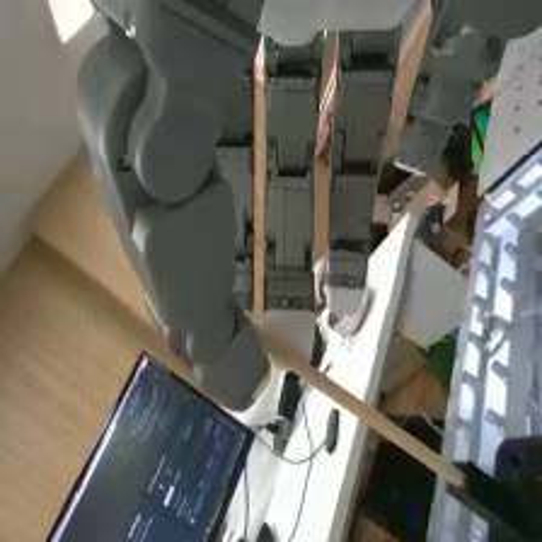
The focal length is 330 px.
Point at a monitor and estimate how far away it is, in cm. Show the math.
Location: (168, 463)
Endpoints: (96, 447), (224, 512)
Apparent size = sqrt((224 - 96)**2 + (512 - 447)**2) = 144 px
True size ~ 32.3 cm
Distance from the camera = focal length * true size / apparent size = 330 * 32.3 / 144 = 74.0 cm
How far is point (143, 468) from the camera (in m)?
0.770
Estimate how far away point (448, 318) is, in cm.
66.6
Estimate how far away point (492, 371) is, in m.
0.214
